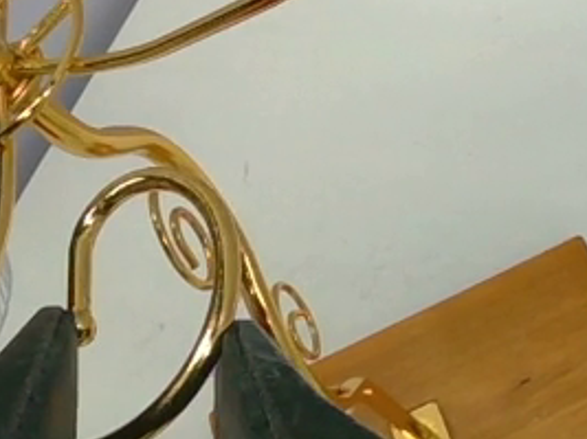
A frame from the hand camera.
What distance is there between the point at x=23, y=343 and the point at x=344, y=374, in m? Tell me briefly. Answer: Around 0.386 m, point to point.
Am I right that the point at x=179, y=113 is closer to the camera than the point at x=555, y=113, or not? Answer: No.
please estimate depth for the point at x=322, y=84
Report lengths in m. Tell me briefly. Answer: Estimated at 0.634 m.
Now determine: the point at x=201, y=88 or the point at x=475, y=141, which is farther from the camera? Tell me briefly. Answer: The point at x=201, y=88 is more distant.
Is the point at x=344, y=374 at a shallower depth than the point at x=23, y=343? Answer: No.
